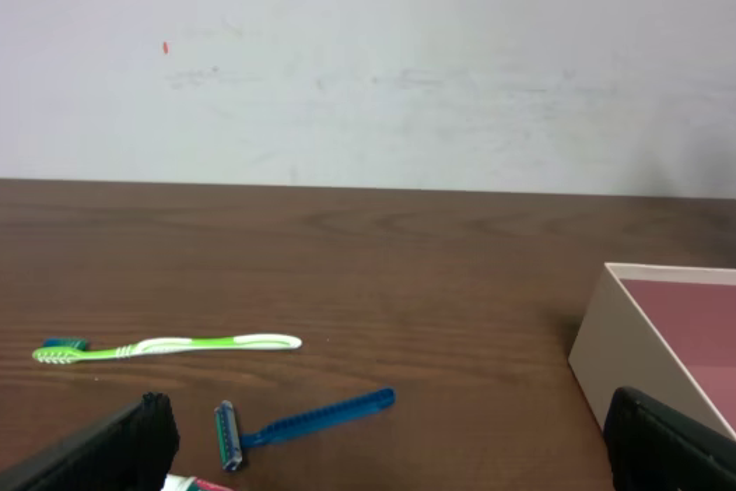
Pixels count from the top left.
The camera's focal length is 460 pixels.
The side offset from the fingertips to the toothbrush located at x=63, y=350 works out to 23.1 centimeters left.
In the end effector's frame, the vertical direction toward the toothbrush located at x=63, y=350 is down.
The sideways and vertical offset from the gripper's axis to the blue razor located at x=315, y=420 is 4.1 centimeters left and 15.2 centimeters down.
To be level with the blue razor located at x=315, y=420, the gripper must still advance 14.2 centimeters.
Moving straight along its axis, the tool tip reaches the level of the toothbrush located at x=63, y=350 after 19.3 centimeters.
